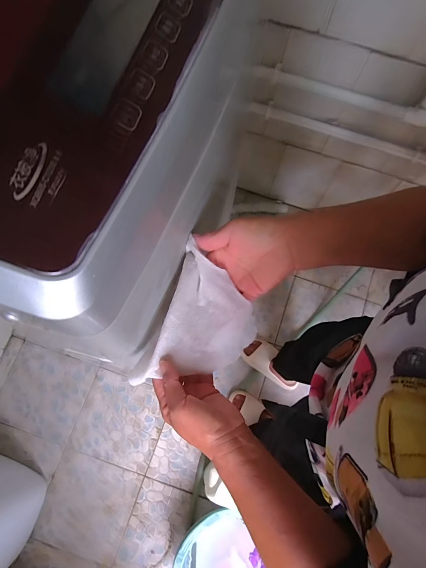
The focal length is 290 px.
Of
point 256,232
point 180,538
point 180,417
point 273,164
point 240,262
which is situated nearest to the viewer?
point 180,417

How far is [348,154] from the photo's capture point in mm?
1029

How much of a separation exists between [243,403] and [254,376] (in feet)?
0.372

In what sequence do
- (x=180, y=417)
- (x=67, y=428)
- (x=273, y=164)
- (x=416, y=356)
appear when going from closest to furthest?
(x=416, y=356) < (x=180, y=417) < (x=67, y=428) < (x=273, y=164)

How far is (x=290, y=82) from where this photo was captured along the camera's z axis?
2.914 feet

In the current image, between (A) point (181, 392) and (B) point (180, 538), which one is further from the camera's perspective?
(B) point (180, 538)

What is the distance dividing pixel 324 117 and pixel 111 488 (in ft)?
4.311

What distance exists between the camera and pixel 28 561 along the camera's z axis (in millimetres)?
773

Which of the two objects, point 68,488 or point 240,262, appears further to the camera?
point 68,488

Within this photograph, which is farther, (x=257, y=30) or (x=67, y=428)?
(x=67, y=428)

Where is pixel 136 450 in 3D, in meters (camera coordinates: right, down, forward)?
(-0.268, 0.587, 0.925)

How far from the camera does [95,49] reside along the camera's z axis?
0.682m

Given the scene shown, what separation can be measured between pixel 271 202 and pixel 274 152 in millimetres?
211

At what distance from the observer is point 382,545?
13.1cm

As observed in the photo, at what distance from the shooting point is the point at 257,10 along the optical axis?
2.634ft

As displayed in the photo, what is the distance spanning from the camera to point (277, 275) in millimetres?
327

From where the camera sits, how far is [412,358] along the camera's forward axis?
0.177 m

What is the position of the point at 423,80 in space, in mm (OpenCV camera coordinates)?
(484, -448, 798)

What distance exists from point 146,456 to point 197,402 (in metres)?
0.839

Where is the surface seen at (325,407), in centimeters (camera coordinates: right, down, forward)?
(13.8, 15.6, 34.4)

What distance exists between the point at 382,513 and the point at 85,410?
107.0 centimetres

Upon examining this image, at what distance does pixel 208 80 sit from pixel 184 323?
32.34 inches

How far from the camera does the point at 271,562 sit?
0.214 m
